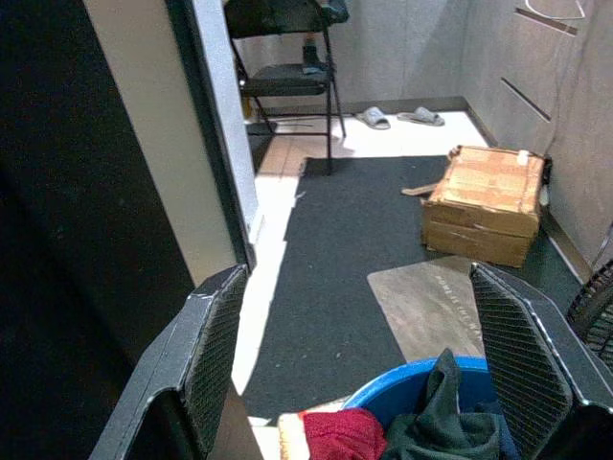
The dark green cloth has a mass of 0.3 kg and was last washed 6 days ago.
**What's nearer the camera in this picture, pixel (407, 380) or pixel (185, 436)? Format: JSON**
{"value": "pixel (185, 436)"}

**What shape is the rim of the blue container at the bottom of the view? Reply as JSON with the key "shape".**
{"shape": "round"}

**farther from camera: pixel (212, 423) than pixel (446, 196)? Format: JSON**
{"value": false}

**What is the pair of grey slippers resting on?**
On the floor

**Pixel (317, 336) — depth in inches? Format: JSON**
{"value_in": 40.4}

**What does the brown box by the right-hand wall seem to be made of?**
Cardboard

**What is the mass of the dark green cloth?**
The dark green cloth has a mass of 0.3 kg.

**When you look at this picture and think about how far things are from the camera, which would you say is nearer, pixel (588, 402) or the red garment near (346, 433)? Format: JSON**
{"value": "pixel (588, 402)"}

